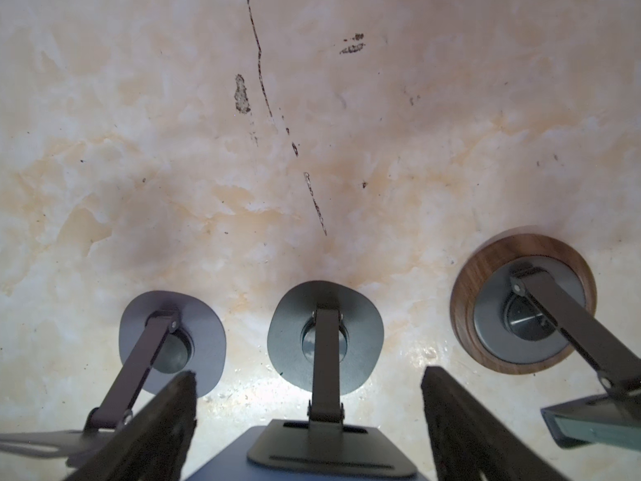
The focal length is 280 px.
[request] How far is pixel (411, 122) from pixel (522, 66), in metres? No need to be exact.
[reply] Estimated: 0.07 metres.
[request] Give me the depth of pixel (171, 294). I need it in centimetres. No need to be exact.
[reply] It's 20 centimetres away.
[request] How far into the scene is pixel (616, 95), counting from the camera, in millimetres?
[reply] 175 millimetres.
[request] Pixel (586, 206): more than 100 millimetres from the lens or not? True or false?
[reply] True
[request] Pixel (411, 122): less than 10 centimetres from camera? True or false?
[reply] False
